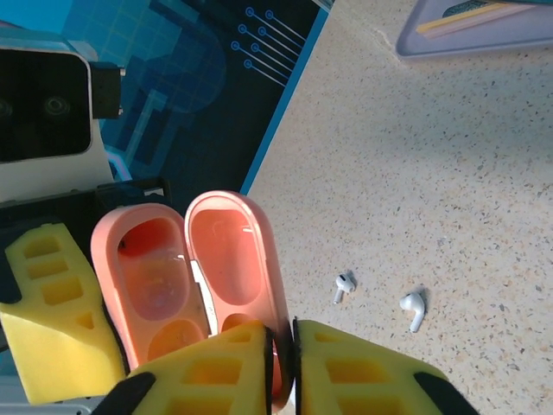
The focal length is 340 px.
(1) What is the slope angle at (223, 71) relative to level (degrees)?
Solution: ~89°
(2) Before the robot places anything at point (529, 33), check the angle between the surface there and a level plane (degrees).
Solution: ~3°
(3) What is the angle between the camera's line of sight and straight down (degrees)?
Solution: ~63°
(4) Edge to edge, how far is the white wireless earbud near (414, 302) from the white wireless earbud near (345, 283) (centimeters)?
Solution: ~7.1 centimetres
